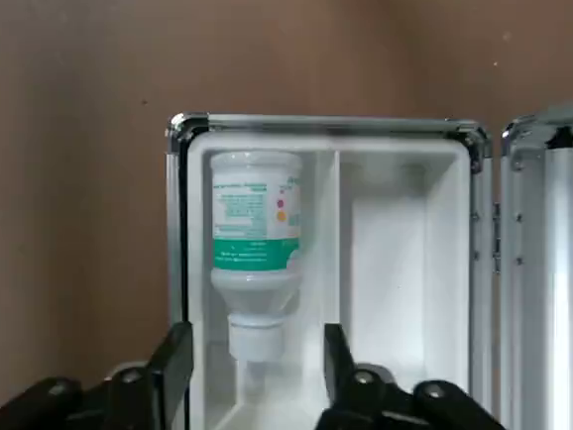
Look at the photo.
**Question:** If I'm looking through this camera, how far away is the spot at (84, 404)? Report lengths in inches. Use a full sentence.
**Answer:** The range from the camera to the spot at (84, 404) is 4.0 in.

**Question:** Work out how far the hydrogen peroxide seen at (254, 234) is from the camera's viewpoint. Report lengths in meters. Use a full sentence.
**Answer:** The distance between the lens and the hydrogen peroxide seen at (254, 234) is 0.174 m.

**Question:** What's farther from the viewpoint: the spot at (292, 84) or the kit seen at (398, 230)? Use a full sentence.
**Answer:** Comparing the spot at (292, 84) with the kit seen at (398, 230), the object at greater depth is the spot at (292, 84).

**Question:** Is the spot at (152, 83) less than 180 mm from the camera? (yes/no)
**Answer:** No

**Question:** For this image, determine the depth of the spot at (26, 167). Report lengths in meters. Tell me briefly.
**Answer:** The spot at (26, 167) is at a depth of 0.269 m.

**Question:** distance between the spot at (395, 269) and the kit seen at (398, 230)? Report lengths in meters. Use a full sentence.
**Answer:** In the real scene, the spot at (395, 269) and the kit seen at (398, 230) are separated by 0.024 m, point to point.

